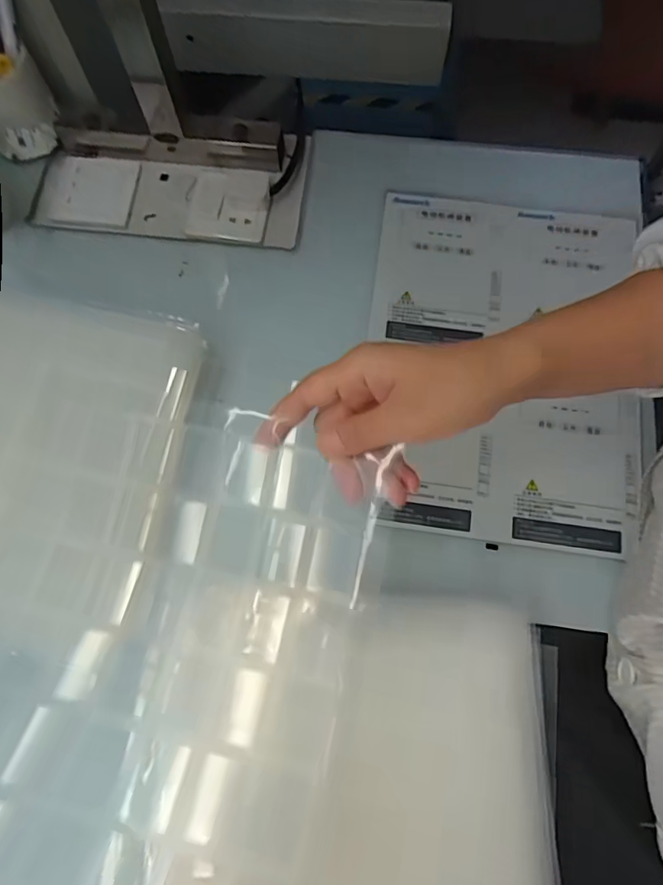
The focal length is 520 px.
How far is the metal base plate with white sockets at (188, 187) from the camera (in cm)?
57.7
